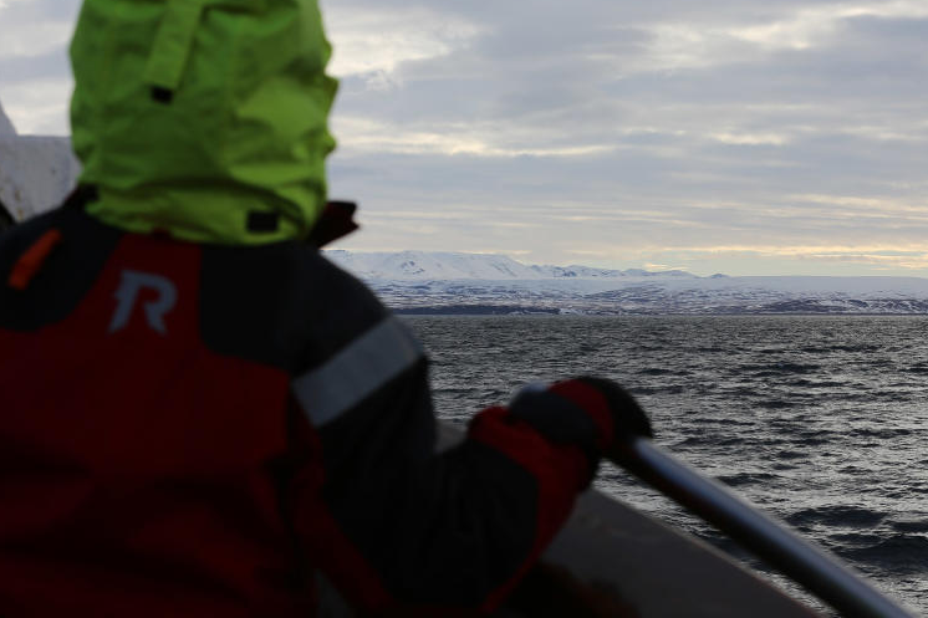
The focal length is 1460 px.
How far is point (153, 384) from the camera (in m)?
1.298
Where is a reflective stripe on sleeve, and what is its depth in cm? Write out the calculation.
Pixel: (356, 371)
Opposite edges: (302, 407), (411, 333)
Apparent size = sqrt((411 - 302)**2 + (407 - 333)**2) = 132 px
Actual size ~ 11.9 cm
Depth = focal length * actual size / apparent size = 1460 * 11.9 / 132 = 131.6 cm
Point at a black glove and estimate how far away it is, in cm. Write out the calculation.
Pixel: (582, 413)
Opposite edges: (511, 403), (651, 424)
Apparent size = sqrt((651 - 511)**2 + (424 - 403)**2) = 142 px
Actual size ~ 14.6 cm
Depth = focal length * actual size / apparent size = 1460 * 14.6 / 142 = 150.1 cm
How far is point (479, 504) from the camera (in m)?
1.388
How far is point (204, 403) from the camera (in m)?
1.298
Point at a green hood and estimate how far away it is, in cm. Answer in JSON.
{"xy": [203, 83], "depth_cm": 133.8}
